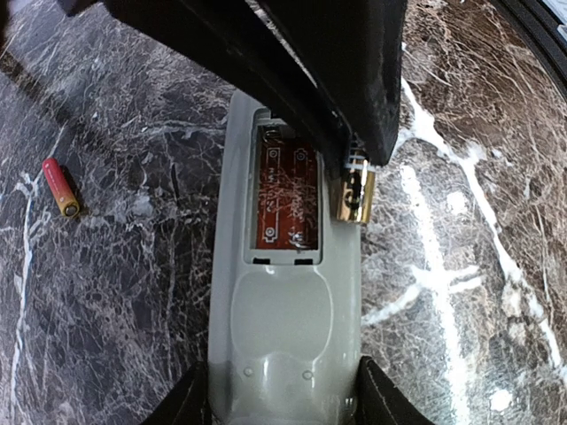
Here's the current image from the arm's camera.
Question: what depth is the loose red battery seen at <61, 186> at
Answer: 131 mm.

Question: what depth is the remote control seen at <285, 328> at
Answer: 83 mm.

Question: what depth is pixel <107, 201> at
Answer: 132 mm.

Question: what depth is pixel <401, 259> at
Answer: 106 mm.

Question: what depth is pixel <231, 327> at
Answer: 86 mm.

